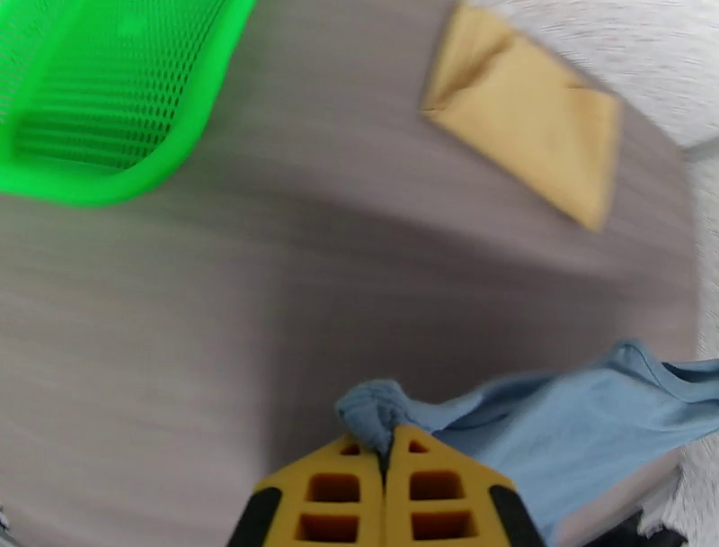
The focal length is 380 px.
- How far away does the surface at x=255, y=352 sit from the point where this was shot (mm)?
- 259 mm
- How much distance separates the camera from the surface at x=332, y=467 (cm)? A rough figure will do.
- 7 cm
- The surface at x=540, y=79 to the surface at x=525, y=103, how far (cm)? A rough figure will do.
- 6 cm
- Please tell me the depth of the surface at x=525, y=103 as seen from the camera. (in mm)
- 348 mm
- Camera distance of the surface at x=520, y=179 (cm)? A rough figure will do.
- 37 cm
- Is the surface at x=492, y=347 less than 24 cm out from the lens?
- no
